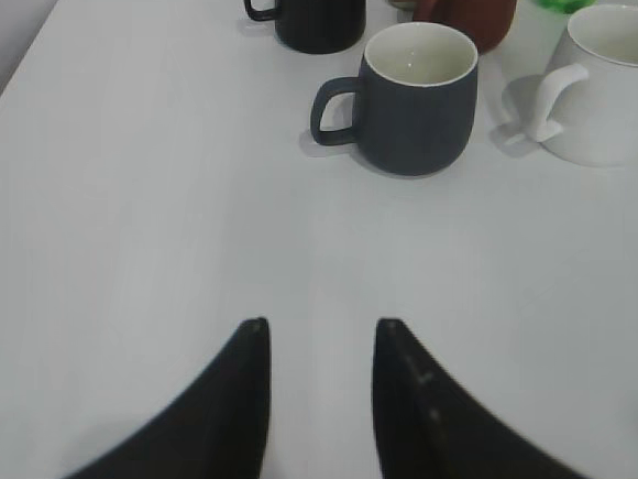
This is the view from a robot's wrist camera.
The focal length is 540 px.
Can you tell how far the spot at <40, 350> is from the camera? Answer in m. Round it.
0.32 m
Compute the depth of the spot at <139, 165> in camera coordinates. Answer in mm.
414 mm
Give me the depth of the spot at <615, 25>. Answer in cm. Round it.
40 cm
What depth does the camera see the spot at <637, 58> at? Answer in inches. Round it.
16 in
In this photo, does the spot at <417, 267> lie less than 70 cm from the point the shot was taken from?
yes
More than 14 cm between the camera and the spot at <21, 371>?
yes
